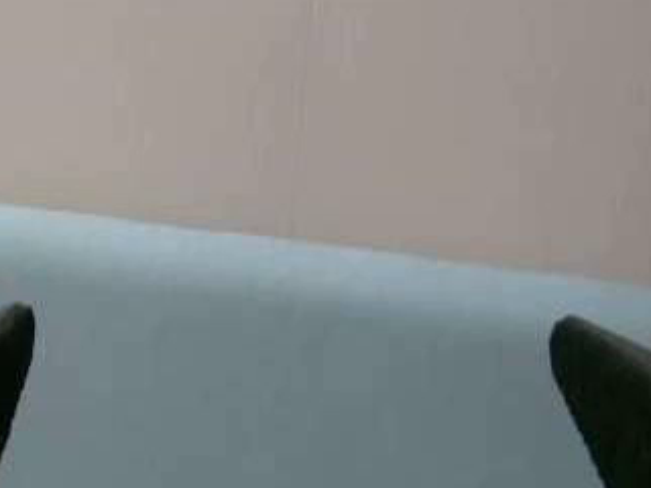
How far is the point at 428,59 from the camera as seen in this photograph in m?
0.812

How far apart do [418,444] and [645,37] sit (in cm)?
45.2

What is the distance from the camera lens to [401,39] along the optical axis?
80.7 cm

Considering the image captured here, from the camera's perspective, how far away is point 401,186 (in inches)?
32.42

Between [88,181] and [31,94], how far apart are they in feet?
0.335

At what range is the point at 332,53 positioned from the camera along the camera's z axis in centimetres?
80.0

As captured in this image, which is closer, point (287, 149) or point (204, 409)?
point (204, 409)

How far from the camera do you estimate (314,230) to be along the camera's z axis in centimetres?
81.6

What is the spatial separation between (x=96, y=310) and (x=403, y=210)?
1.247 feet

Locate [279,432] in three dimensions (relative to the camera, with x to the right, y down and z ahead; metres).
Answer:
(-0.049, 0.151, 0.685)

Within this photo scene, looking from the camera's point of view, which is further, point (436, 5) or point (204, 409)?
point (436, 5)

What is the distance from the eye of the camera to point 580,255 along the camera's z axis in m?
0.855

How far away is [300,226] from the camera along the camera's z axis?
0.815 metres

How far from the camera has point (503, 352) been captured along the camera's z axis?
698 millimetres

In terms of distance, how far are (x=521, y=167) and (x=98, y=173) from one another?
51.3 centimetres

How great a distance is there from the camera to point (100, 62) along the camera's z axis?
0.772m

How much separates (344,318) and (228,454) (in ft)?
0.540

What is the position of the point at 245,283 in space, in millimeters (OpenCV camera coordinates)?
(-84, 32, 671)

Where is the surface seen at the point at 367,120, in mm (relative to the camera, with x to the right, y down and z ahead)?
(46, -107, 812)

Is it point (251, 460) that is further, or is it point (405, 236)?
point (405, 236)

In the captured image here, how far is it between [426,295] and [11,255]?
436 mm
